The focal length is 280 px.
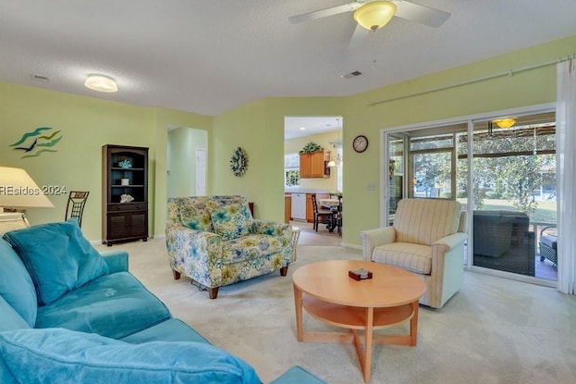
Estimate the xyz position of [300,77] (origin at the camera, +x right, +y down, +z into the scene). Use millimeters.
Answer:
(191, -1670, 4037)

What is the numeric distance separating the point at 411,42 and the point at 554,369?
3.08 metres

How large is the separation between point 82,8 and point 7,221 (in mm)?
1936

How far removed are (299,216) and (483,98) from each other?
5878 mm

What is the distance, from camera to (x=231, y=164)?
5903 mm

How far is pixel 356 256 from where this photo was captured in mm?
4173

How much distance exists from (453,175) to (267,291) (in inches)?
117

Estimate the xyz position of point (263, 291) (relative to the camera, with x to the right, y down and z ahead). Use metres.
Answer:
(-0.25, 1.02, 2.83)

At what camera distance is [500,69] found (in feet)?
11.0

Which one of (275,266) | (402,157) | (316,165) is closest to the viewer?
(275,266)

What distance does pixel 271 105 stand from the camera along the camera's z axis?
497 cm

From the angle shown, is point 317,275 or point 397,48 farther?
point 397,48

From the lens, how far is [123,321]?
1328mm

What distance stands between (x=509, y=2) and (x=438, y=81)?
56.7 inches

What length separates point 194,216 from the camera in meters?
3.21

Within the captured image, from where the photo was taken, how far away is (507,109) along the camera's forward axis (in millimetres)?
3285

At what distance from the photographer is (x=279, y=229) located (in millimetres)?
3291

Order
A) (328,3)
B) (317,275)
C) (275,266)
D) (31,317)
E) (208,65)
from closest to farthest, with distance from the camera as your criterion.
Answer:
(31,317), (317,275), (328,3), (275,266), (208,65)

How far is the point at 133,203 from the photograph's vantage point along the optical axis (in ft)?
17.3

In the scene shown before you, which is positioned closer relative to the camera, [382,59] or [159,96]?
[382,59]

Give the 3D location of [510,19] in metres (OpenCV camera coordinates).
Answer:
(2.15, -1.66, 2.65)

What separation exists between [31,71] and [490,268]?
21.9ft
